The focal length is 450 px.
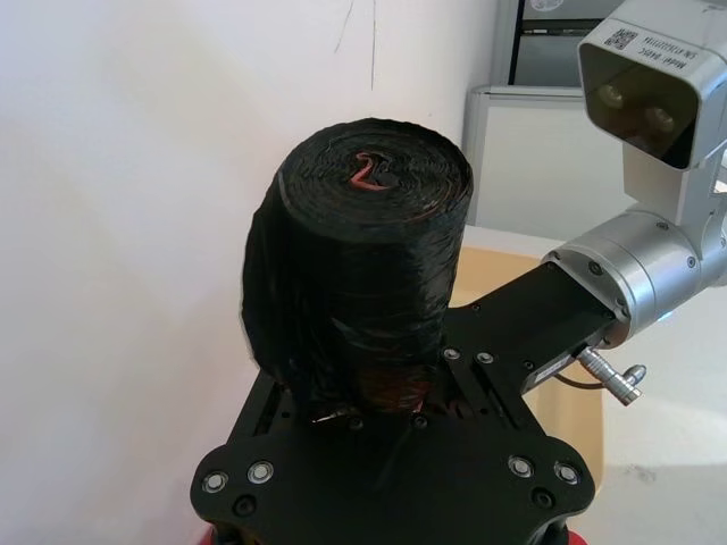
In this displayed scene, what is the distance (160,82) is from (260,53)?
108 millimetres

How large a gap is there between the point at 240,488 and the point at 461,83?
122.9 centimetres

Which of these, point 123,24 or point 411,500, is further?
point 123,24

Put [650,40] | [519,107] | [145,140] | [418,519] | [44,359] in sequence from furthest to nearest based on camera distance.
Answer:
[519,107] → [145,140] → [44,359] → [650,40] → [418,519]

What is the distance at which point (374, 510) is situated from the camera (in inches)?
3.90

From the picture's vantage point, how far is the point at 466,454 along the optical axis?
11.2cm

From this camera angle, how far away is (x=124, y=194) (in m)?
0.24

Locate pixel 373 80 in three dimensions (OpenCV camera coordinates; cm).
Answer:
(1.0, -23.8, 57.1)

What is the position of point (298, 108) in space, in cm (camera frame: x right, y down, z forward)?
(-6.1, -14.3, 40.4)

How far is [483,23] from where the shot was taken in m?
1.26

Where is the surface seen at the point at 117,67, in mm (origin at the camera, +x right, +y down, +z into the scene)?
(-124, -99, 222)

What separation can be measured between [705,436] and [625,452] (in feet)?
0.41

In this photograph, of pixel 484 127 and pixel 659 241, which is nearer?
pixel 659 241

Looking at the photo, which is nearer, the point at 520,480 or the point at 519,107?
the point at 520,480

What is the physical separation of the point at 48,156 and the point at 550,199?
1299 millimetres

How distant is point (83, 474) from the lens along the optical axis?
0.735 ft

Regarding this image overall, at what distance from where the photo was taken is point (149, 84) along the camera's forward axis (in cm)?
24.3

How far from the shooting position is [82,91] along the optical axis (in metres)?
0.21

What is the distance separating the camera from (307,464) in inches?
4.32

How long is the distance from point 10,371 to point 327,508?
0.562ft

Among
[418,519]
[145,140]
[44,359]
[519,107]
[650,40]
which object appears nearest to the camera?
[418,519]

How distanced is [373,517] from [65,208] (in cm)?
19.9

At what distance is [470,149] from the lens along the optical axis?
136.4 cm
